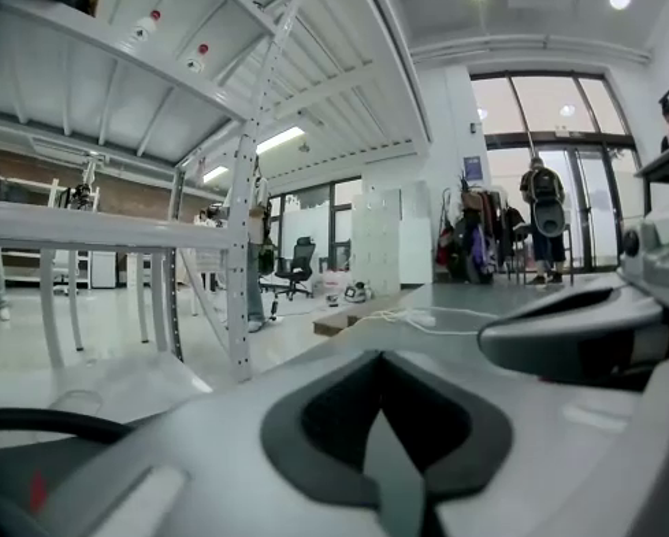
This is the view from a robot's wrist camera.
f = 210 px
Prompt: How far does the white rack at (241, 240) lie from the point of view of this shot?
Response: 0.53 m.

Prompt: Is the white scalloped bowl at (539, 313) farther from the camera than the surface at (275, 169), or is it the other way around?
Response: This photo doesn't show any white scalloped bowl.

